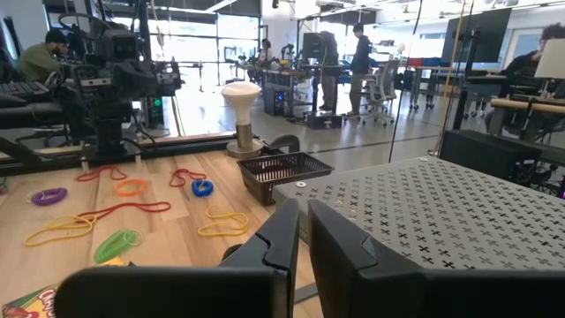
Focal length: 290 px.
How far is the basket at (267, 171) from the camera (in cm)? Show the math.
Physical span ≈ 16.7 cm
Edge pixels: (244, 184), (331, 170)
Apparent span = sqrt((331 - 244)^2 + (184 - 170)^2) = 88 px
Distance = focal length * physical span / apparent span = 290 * 16.7 / 88 = 55.0 cm
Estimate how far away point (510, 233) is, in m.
0.190
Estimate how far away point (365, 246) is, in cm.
6.9
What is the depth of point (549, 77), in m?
2.038
